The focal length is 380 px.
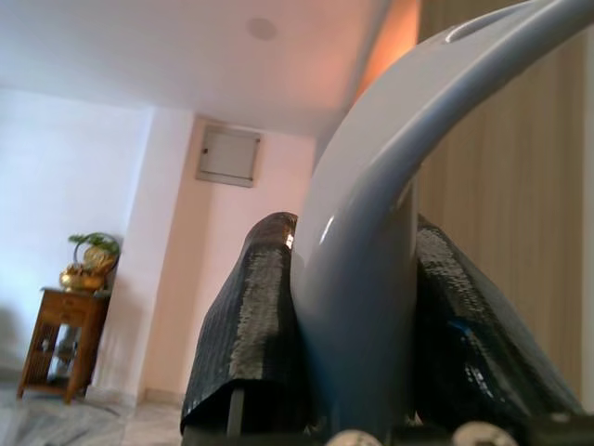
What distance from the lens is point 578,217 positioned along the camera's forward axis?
85.6 cm

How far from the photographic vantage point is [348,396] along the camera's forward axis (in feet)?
0.198

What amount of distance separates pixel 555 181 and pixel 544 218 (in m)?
0.094

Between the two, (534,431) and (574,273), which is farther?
(574,273)

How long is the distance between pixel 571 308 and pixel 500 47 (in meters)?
0.983

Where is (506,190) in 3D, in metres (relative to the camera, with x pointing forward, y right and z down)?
(0.859, 0.487, -0.066)

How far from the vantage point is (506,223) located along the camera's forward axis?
2.785 feet

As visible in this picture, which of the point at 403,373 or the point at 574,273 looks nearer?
the point at 403,373

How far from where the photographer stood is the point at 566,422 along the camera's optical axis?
73 mm

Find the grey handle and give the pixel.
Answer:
(371,280)

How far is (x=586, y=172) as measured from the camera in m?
0.864

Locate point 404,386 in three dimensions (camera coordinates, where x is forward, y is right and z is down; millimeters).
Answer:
(62, 18, 28)

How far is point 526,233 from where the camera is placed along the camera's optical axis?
84.9 centimetres

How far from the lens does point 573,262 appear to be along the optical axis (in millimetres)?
846

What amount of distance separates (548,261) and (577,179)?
208mm

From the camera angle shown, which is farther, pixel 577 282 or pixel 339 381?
pixel 577 282

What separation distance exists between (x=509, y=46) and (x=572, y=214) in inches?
38.42

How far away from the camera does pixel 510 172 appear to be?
0.865m
